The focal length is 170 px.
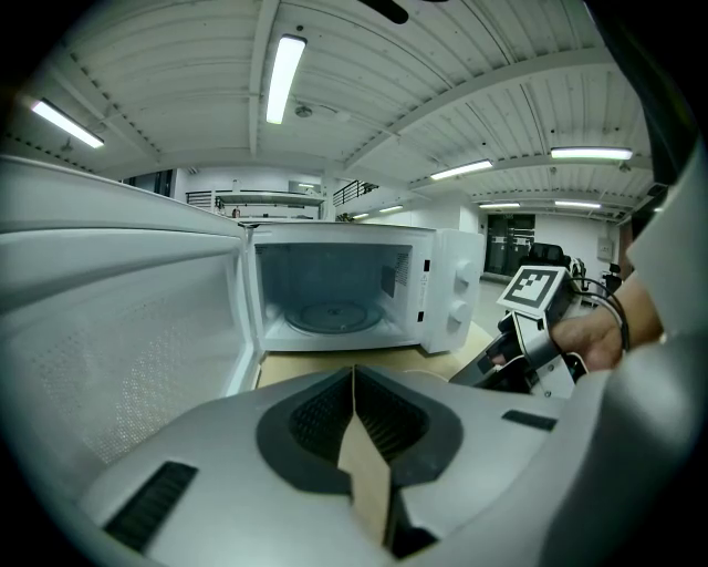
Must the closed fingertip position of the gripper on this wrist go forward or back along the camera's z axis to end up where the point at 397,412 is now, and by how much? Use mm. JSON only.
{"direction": "back", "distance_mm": 43}

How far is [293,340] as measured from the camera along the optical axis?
1.025 ft

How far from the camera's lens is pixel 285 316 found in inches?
15.38

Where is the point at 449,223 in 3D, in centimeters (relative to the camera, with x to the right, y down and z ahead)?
(283.0, -179.5, 437.4)

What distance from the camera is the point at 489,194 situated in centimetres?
396.9

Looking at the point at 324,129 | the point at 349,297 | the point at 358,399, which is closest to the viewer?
the point at 358,399

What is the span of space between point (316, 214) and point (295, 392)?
371.7 centimetres

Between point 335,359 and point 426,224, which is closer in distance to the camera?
point 335,359

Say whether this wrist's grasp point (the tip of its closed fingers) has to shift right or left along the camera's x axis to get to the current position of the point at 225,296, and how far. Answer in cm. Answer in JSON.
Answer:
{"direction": "left", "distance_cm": 18.3}

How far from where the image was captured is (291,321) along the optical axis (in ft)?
1.205

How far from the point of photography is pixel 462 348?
34.6 centimetres

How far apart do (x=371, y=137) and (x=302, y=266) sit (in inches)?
122.94

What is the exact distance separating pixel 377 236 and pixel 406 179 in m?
4.847

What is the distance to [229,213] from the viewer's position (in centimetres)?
231.8

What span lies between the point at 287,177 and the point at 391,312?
4.737m

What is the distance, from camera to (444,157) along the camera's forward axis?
270.4 cm

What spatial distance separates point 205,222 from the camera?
0.404 feet

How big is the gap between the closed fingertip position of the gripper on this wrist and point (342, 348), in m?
0.232

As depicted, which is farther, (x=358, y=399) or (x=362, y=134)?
(x=362, y=134)

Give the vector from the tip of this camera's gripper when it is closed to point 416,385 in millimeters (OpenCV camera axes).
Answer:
(24, -1, -35)

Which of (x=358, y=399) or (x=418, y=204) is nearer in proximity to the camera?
(x=358, y=399)

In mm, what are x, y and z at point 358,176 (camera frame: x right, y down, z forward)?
(125, -2489, 3484)

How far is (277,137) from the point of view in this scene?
215.3 centimetres

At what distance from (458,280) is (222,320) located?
0.380 m

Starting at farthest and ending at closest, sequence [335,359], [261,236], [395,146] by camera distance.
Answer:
[395,146]
[335,359]
[261,236]

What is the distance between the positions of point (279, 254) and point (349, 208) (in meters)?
5.206

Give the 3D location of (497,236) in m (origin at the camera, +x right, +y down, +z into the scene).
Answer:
(4.993, -1.655, 4.645)
